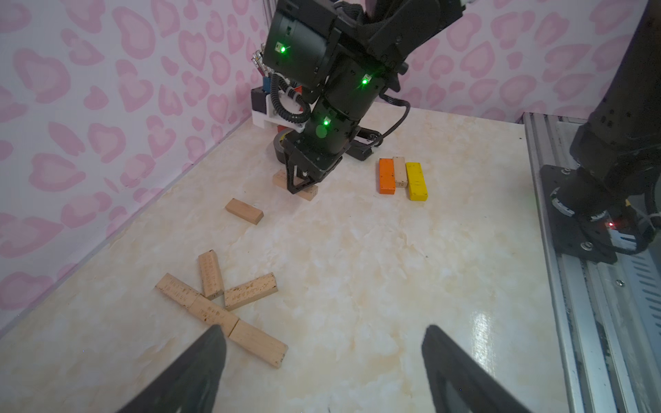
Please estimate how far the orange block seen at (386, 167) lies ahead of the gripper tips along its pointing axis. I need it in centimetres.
40.0 centimetres
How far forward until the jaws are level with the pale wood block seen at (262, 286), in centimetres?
19.4 centimetres
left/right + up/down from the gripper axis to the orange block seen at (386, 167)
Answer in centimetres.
13.1 centimetres right / 6.4 centimetres down
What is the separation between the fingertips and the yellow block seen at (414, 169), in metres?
0.435 metres
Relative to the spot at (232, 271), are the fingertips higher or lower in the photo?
lower
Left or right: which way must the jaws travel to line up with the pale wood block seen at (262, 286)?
left
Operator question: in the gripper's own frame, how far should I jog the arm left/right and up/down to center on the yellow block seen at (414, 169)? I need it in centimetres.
18.5 centimetres right / 6.5 centimetres down
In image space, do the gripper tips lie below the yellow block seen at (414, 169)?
yes
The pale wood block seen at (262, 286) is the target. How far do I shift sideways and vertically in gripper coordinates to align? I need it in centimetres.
9.0 centimetres left / 16.8 centimetres down
